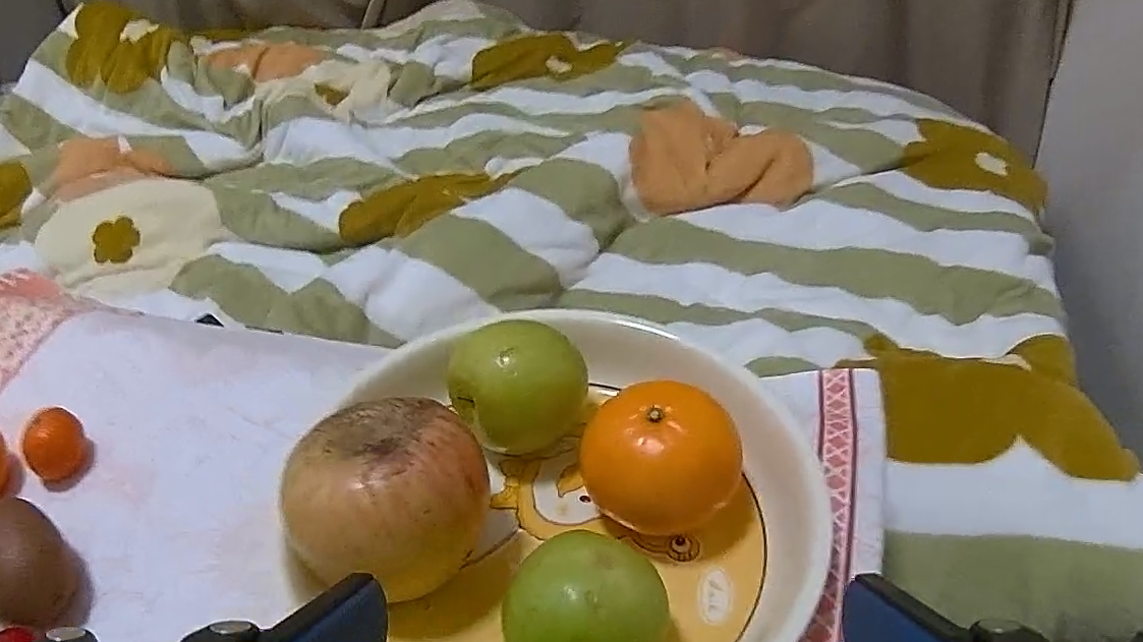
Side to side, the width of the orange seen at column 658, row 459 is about 5.6 cm.
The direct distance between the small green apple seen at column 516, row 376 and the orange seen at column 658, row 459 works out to 6.4 cm.
